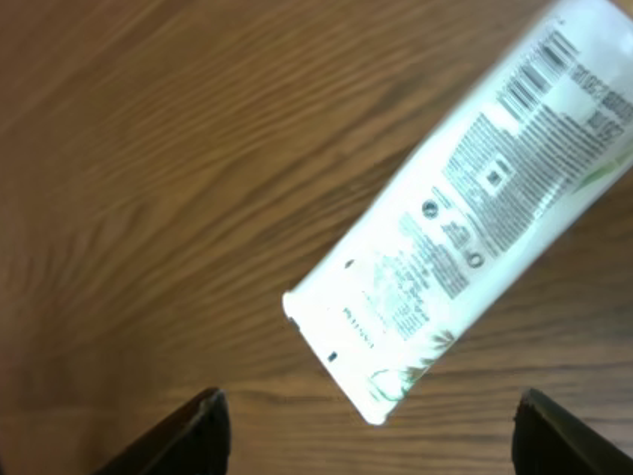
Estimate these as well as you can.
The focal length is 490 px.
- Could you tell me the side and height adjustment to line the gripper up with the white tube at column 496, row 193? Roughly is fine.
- right: 4 centimetres / up: 2 centimetres
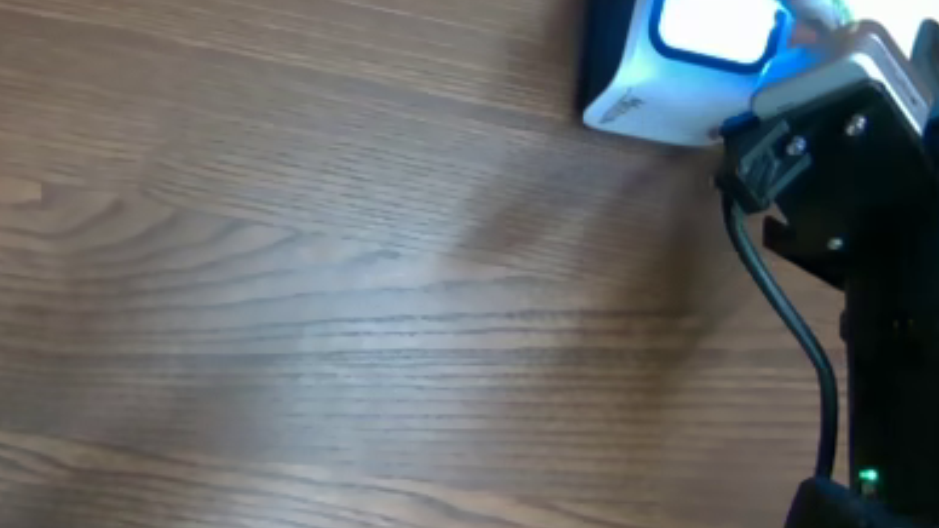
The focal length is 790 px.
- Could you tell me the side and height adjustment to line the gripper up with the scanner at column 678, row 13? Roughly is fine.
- right: 16 centimetres / up: 0 centimetres
